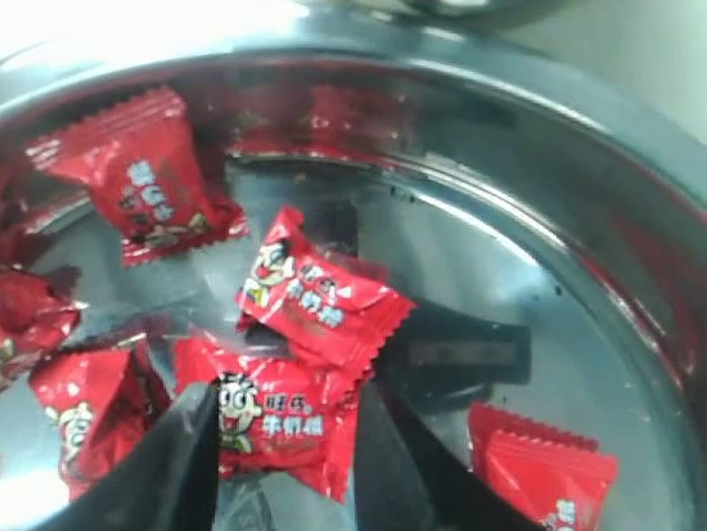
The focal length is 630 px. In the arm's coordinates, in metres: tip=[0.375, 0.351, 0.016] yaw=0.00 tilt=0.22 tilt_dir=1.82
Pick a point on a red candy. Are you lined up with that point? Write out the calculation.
Red candy: at (131, 152)
Spot straight below the gripper: (293, 404)
Error right in the picture ≈ -0.030 m
Error up in the picture ≈ 0.051 m
Picture right, in the arm's axes = (cos(yaw), sin(yaw)) = (cos(0.00), sin(0.00)) = (1.000, 0.000)
Picture up, in the arm's axes = (-sin(yaw), cos(yaw)) = (0.000, 1.000)
Move = error right × picture right + error up × picture up = -0.030 × (1.000, 0.000) + 0.051 × (0.000, 1.000) = (-0.030, 0.051) m
New position = tip + move = (0.375, 0.351) + (-0.030, 0.051) = (0.345, 0.402) m
Distance to move = √((-0.030)² + 0.051²) = 0.059 m
Lined up (within 0.02 m)? 0.059 ≥ 0.02, so no
